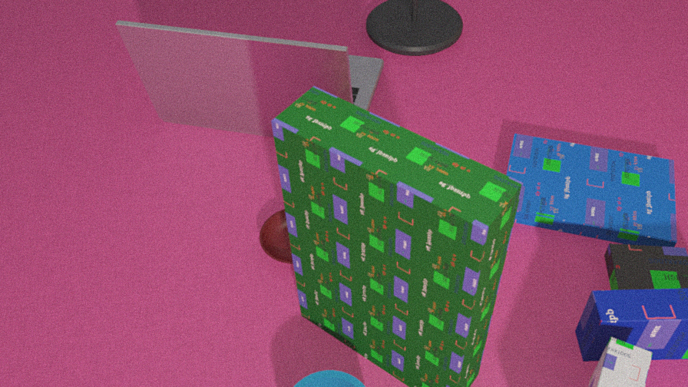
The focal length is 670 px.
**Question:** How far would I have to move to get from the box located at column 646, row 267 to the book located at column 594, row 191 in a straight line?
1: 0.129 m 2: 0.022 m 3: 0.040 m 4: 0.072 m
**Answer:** 1: 0.129 m

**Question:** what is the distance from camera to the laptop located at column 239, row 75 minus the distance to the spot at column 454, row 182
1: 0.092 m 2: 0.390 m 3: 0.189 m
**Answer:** 2: 0.390 m

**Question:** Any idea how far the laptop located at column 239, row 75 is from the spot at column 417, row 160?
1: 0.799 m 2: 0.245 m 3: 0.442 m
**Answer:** 3: 0.442 m

